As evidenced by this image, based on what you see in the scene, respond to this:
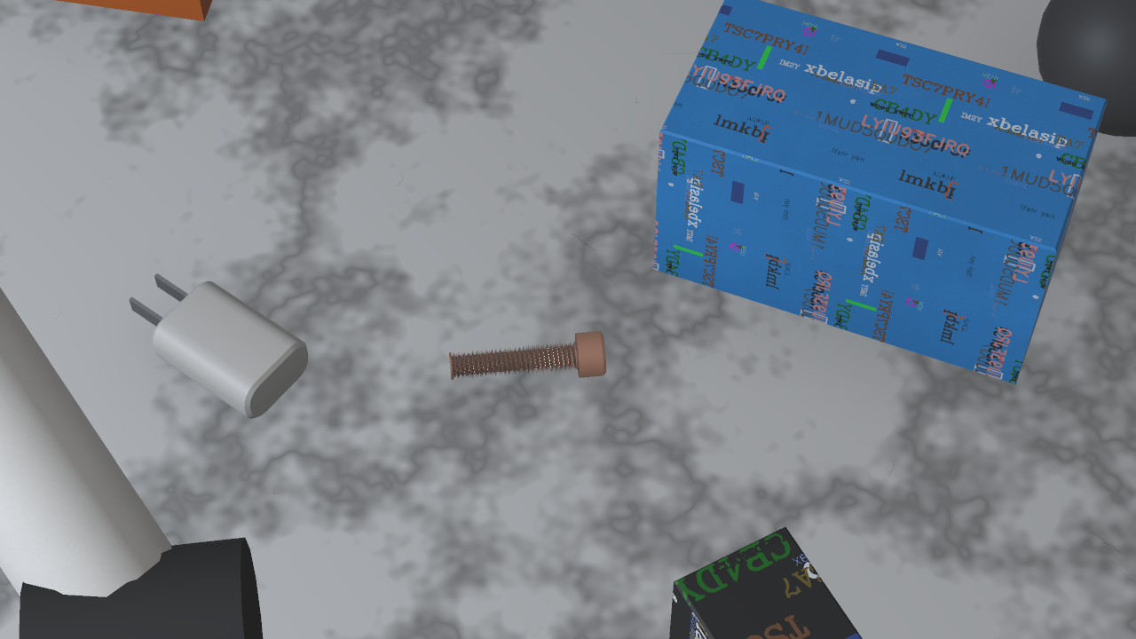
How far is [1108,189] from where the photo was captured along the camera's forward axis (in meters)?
0.776

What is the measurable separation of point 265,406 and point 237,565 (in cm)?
17.8

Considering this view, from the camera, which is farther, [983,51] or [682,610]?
[983,51]

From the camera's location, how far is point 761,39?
715mm

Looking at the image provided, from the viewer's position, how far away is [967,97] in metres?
0.700

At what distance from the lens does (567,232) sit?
0.766m

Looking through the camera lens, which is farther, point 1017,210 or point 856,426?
point 856,426

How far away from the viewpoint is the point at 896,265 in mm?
700

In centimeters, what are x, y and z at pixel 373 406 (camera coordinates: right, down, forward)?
(-6.7, 3.0, 72.4)

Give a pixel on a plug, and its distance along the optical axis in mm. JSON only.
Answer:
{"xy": [226, 346], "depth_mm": 715}

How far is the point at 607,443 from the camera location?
71.5 cm

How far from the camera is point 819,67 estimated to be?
2.323 feet

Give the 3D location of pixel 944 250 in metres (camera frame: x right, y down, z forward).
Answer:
(0.122, -0.022, 0.685)

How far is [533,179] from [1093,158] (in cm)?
20.9

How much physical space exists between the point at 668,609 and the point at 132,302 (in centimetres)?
21.6

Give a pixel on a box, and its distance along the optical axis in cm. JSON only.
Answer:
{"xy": [871, 184], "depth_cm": 67.9}

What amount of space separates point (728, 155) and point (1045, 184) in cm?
10.2

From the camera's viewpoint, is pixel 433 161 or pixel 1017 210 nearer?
pixel 1017 210

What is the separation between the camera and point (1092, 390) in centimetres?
72.6
